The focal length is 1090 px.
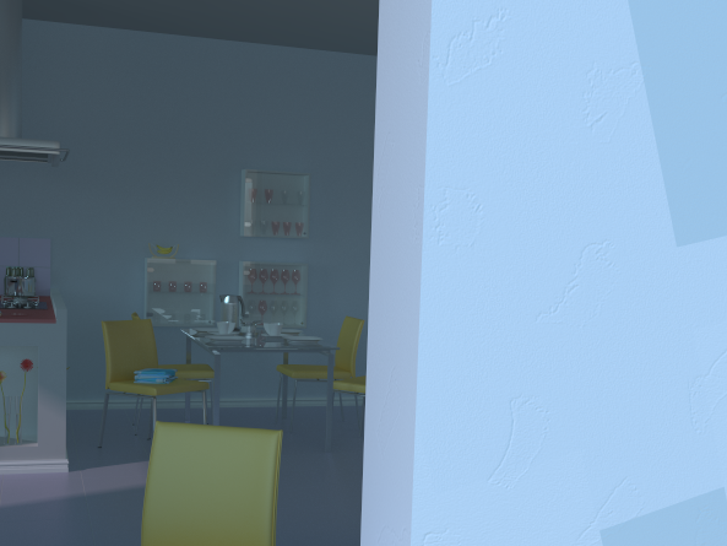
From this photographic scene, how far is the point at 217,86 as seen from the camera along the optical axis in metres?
7.55

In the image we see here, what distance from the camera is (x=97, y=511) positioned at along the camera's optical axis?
15.3 feet

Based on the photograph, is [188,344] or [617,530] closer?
[617,530]

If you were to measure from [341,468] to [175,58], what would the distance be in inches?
127

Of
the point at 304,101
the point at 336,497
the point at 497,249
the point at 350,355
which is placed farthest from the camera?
the point at 304,101

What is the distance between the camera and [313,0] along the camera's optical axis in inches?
243

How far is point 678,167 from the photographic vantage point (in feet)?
4.31

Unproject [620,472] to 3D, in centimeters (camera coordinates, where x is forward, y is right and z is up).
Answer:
(131, 32, -25)

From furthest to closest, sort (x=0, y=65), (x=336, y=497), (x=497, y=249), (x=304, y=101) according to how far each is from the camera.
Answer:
(x=304, y=101) > (x=0, y=65) > (x=336, y=497) > (x=497, y=249)

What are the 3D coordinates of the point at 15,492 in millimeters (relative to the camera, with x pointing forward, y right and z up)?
(4972, -1563, -991)

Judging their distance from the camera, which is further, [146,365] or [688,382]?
[146,365]

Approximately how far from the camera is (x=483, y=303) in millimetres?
1249

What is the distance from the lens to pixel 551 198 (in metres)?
1.27

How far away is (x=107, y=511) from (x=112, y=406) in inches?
110

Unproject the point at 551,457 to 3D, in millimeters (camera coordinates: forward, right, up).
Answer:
(1281, 225, -220)

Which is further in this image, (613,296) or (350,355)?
(350,355)

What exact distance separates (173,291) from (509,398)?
6251mm

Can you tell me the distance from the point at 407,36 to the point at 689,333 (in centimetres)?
50

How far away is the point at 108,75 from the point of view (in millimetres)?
7346

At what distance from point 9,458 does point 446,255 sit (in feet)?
15.1

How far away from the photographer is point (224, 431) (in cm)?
283

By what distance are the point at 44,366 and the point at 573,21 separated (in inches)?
179

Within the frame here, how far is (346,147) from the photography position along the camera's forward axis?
25.6ft
